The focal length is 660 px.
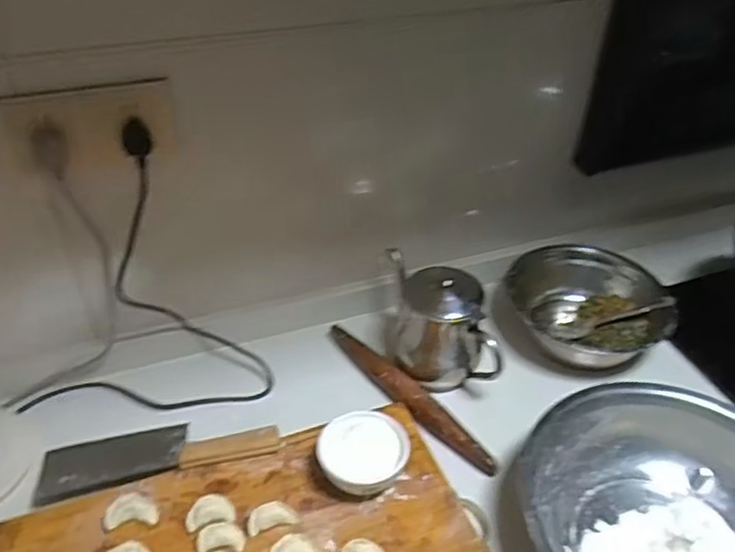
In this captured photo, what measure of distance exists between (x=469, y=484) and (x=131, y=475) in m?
0.392

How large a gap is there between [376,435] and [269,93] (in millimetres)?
620

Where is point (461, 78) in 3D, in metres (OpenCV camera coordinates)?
(0.158, -0.333, 1.119)

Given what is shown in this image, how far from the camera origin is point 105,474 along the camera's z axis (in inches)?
29.49

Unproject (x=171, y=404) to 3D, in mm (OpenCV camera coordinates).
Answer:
(-259, 170, 873)

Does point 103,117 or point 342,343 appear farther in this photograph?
point 342,343

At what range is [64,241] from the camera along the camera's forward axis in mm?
793

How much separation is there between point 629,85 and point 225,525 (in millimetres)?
1185

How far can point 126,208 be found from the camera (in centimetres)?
76.7

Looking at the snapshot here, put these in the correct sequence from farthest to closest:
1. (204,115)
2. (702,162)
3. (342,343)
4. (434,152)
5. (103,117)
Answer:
(702,162) → (434,152) → (204,115) → (342,343) → (103,117)

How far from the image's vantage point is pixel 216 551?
0.669 metres

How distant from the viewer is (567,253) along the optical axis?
1.001 meters

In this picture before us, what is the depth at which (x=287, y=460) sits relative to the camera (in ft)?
2.544

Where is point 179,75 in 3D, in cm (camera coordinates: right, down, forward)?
(-28.6, -30.5, 100.8)

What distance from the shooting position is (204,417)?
0.843 m

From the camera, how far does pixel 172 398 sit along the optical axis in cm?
88.0

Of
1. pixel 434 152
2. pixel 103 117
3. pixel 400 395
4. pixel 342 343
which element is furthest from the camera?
pixel 434 152

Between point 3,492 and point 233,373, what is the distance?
0.975ft

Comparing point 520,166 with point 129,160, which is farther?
point 520,166

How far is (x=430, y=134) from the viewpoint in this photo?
1.168m

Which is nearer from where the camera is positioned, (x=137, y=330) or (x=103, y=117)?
(x=103, y=117)

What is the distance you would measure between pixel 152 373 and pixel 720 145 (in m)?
1.262

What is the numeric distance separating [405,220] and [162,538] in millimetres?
691
